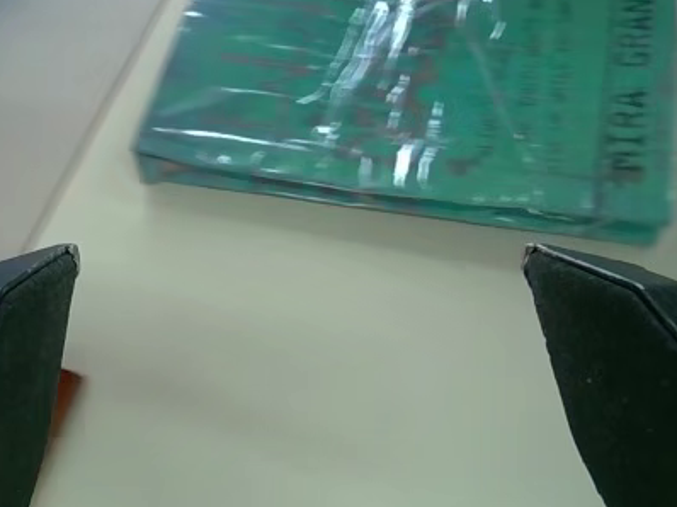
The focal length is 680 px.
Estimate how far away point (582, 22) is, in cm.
30.8
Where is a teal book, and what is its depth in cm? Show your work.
Position in the image: (480, 79)
Opposite edges: (164, 74), (674, 88)
Size in pixels = sqrt((674 - 164)**2 + (88 - 74)**2) = 510 px
Real size ~ 23.9 cm
Distance = focal length * real size / size in pixels = 680 * 23.9 / 510 = 31.9 cm
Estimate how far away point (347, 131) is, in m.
0.31
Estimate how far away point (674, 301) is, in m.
0.07
